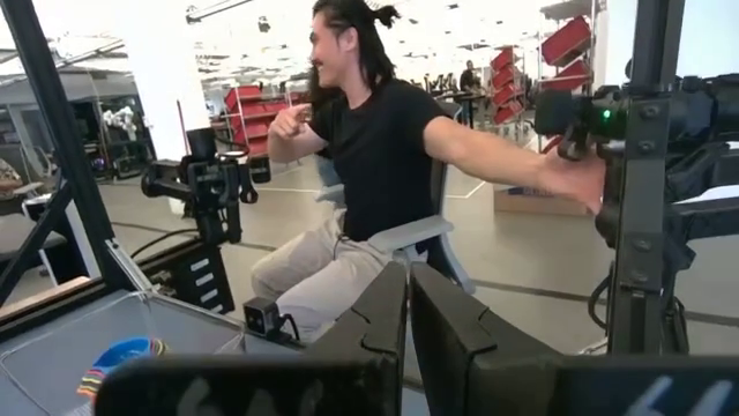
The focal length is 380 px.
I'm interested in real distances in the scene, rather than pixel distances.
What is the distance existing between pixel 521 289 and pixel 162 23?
168.92 inches

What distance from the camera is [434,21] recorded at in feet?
14.047

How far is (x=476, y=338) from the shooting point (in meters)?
0.062

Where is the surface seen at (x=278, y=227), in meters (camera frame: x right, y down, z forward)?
(-0.821, 0.133, 3.271)

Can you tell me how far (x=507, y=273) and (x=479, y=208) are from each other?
1.320 m

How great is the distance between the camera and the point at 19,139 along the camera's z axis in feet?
10.884

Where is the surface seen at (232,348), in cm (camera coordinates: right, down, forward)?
(-20.0, 19.5, 53.0)

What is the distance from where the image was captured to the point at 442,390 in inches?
2.81

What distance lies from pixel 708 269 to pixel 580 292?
2.552ft

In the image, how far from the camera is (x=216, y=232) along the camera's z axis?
97.5 centimetres

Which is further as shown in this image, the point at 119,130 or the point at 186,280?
the point at 119,130

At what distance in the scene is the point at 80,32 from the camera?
152.39 inches

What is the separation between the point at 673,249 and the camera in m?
0.443

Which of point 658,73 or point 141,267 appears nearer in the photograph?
point 658,73

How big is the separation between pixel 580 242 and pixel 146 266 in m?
2.748

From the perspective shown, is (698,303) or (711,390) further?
(698,303)

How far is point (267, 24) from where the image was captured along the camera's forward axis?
458.0 centimetres
